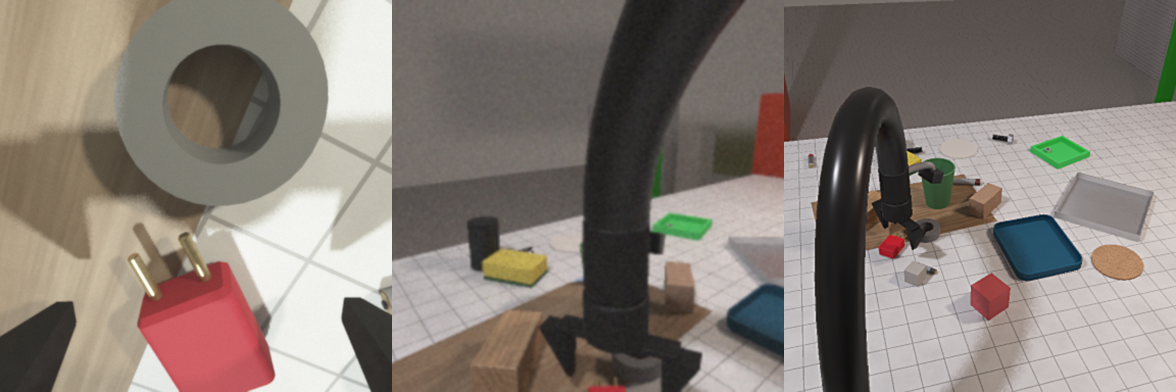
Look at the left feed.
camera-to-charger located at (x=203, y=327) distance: 0.13 m
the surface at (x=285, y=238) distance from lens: 0.14 m
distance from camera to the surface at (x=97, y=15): 0.11 m
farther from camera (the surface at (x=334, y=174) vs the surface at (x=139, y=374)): The surface at (x=139, y=374)
